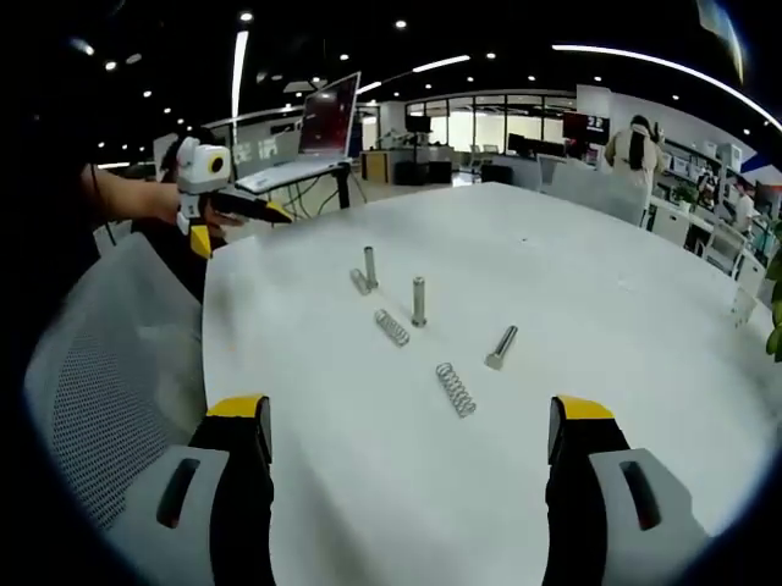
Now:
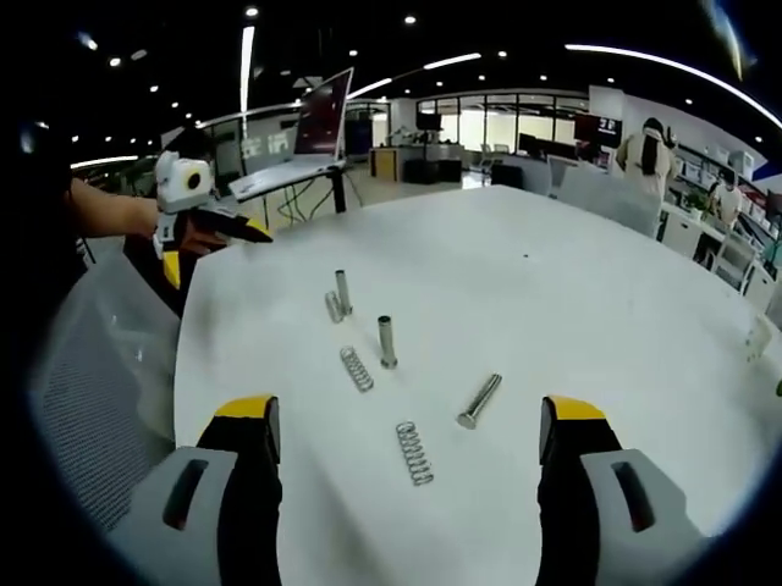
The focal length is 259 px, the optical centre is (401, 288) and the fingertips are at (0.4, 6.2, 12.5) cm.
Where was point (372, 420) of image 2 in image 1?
[412, 368]
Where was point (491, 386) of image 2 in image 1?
[510, 333]
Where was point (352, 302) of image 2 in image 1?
[376, 278]
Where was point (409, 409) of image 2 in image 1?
[444, 356]
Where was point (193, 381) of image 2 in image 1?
[220, 359]
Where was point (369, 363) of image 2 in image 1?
[402, 322]
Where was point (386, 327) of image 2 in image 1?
[420, 289]
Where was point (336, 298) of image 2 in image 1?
[362, 274]
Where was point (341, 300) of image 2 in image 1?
[367, 275]
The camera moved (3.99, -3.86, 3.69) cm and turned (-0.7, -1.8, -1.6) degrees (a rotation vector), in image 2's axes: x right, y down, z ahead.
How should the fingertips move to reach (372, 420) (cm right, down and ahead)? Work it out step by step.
Same point in image 1: (412, 368)
Lens distortion: too large to triangulate
Depth by eye ≈ 19.5 cm
Right of the camera ≈ -2.4 cm
Down from the camera ≈ 11.0 cm
Offset = (right, down, depth) − fingertips = (-2.4, 11.0, 19.5) − (0.4, 6.2, 12.5) = (-2.8, 4.8, 7.0) cm
Between the fingers? no
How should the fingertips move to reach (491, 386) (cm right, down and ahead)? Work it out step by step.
Same point in image 1: (510, 333)
Lens distortion: too large to triangulate
Depth by eye ≈ 21.2 cm
Right of the camera ≈ 8.1 cm
Down from the camera ≈ 8.8 cm
Offset = (right, down, depth) − fingertips = (8.1, 8.8, 21.2) − (0.4, 6.2, 12.5) = (7.7, 2.6, 8.7) cm
Between the fingers? no
